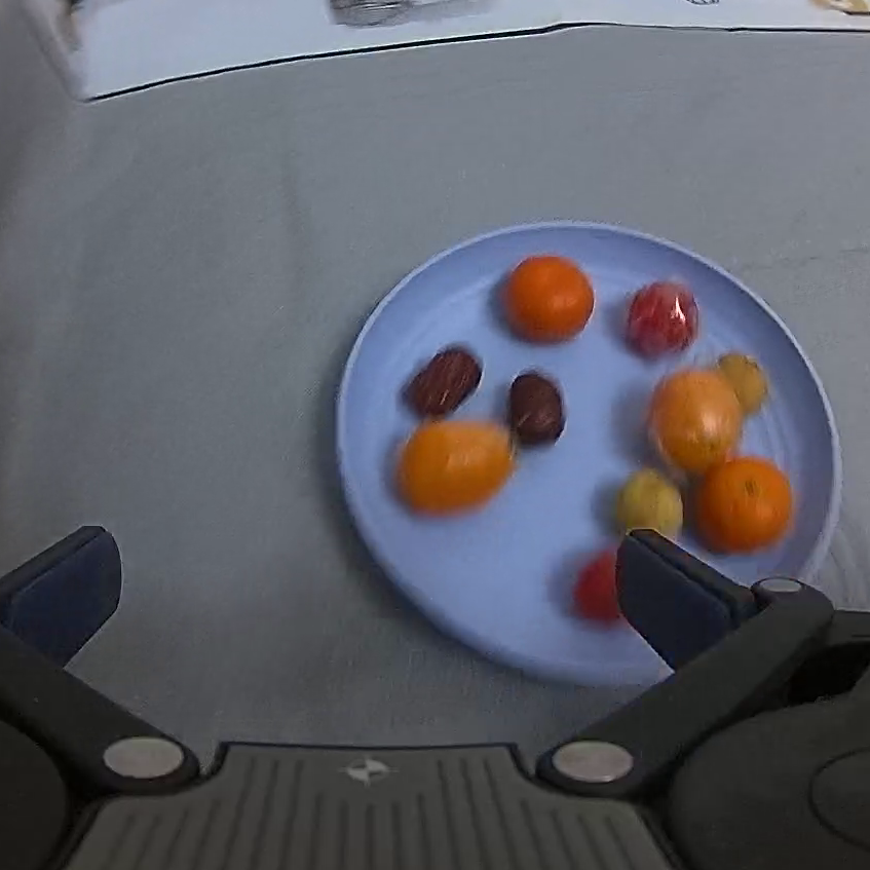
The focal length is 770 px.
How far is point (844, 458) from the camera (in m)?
0.28
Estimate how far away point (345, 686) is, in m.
0.25
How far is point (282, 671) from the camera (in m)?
0.25
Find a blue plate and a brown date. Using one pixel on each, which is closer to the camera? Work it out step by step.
Blue plate: pixel (495, 571), depth ≈ 26.3 cm
Brown date: pixel (438, 390), depth ≈ 29.5 cm
Depths: 26.3 < 29.5
Closer: blue plate
